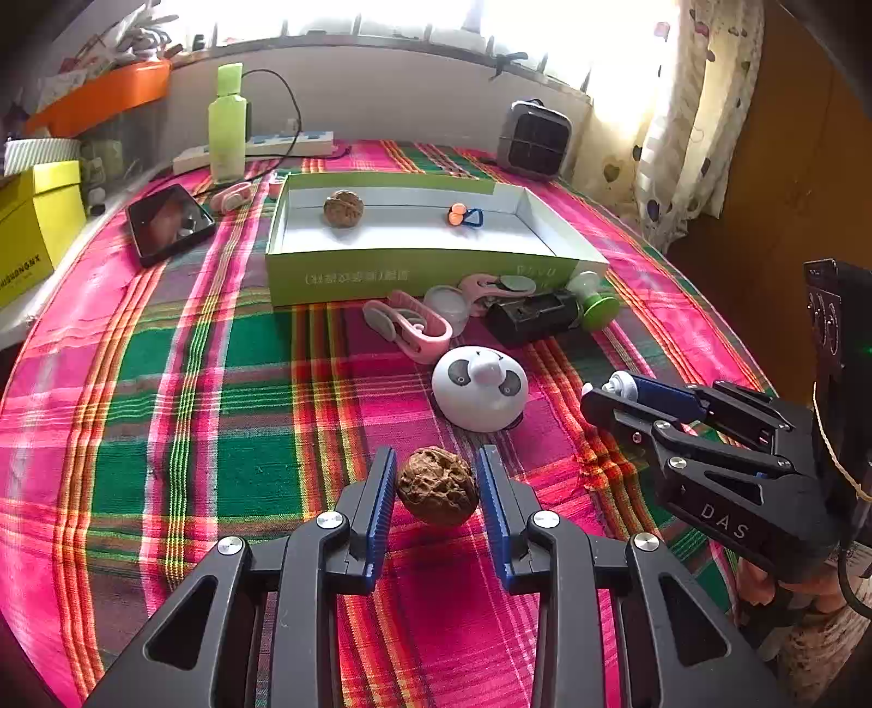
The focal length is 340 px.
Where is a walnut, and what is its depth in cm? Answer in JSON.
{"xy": [437, 486], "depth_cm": 10.1}
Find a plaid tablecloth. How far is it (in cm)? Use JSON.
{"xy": [229, 447], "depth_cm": 12.2}
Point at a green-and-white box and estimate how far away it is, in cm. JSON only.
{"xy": [415, 275], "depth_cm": 19.1}
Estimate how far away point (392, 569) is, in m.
0.106
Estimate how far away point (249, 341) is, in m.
0.160
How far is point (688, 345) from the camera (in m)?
0.248
